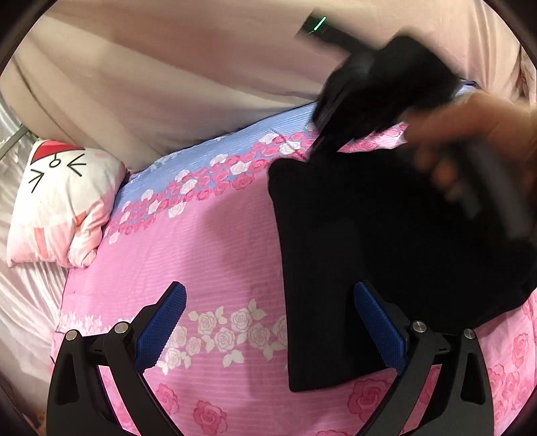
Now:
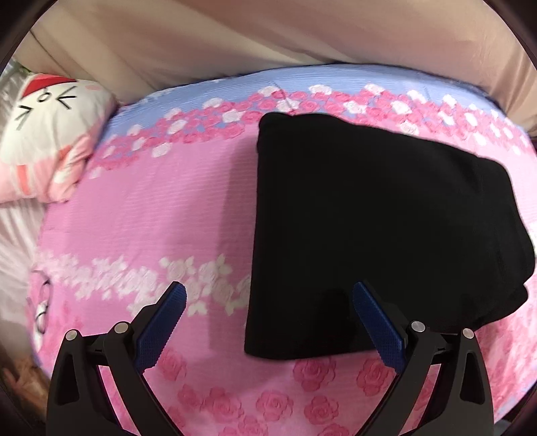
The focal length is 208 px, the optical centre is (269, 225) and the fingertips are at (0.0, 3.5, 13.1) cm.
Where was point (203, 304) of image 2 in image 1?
[239, 353]
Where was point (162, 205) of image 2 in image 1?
[185, 261]
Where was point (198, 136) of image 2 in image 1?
[211, 192]
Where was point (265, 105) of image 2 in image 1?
[269, 152]
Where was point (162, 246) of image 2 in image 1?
[189, 300]
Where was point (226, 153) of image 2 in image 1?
[240, 203]
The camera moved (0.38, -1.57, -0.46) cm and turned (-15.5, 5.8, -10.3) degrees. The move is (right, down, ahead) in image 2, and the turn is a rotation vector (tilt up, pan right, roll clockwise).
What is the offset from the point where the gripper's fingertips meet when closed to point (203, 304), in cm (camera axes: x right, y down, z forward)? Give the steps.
In image 1: (239, 353)
Lens distortion: too large to triangulate
Estimated depth ≈ 17.4 cm
Right of the camera ≈ -6.1 cm
Down from the camera ≈ 7.3 cm
Offset = (right, down, depth) - fingertips = (-6.1, 7.3, 17.4) - (0.0, 3.5, 13.1) = (-6.1, 3.8, 4.3) cm
Would closing now pinch that exact spot? no
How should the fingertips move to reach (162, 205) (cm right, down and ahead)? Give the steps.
In image 1: (185, 261)
Lens distortion: too large to triangulate
Estimated depth ≈ 23.1 cm
Right of the camera ≈ -13.2 cm
Down from the camera ≈ -2.5 cm
Offset = (right, down, depth) - fingertips = (-13.2, -2.5, 23.1) - (0.0, 3.5, 13.1) = (-13.2, -6.0, 10.0) cm
Would closing now pinch that exact spot? no
